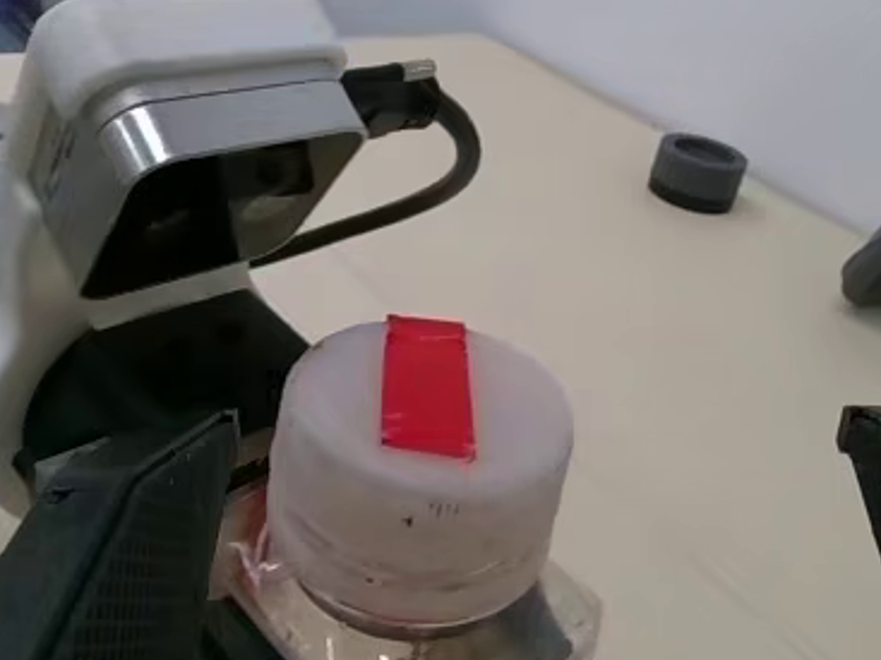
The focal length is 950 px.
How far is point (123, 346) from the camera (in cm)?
17.3
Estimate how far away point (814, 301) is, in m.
0.590
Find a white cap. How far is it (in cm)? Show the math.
Location: (421, 538)
Endpoints: (276, 441), (557, 506)
Span in the image = sqrt((557 - 276)^2 + (506 - 441)^2) = 288 px
Actual span: about 3.7 cm
Depth = focal length * actual span / span in the image = 950 * 3.7 / 288 = 12.2 cm
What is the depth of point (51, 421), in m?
0.176
